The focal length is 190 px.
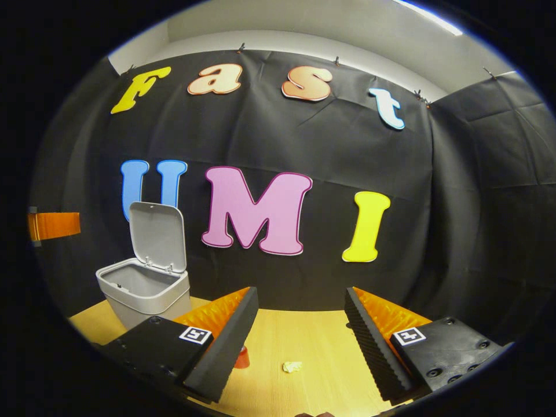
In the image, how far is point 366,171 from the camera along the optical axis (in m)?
0.628

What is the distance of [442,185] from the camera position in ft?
2.002

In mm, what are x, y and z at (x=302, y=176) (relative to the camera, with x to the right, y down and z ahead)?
(78, -121, 596)

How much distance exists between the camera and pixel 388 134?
66.1 cm

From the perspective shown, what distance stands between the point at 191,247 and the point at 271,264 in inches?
11.49

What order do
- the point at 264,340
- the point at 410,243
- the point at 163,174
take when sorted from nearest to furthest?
the point at 264,340 → the point at 163,174 → the point at 410,243

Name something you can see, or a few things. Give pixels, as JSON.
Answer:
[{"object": "bin", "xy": [146, 286]}]

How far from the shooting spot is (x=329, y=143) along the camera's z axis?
2.032ft

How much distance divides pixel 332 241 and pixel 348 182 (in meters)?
0.245

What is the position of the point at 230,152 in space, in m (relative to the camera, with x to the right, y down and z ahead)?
(-0.163, -0.214, 0.586)

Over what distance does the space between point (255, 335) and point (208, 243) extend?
0.387m

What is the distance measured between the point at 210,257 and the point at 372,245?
0.600 m

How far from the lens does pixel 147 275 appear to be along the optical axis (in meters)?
0.400

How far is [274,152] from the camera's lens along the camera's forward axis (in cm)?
59.7

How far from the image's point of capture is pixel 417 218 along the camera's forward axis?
25.76 inches

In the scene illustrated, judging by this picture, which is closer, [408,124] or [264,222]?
[264,222]

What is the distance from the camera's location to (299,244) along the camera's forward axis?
59.9 centimetres

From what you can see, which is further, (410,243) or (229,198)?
(410,243)
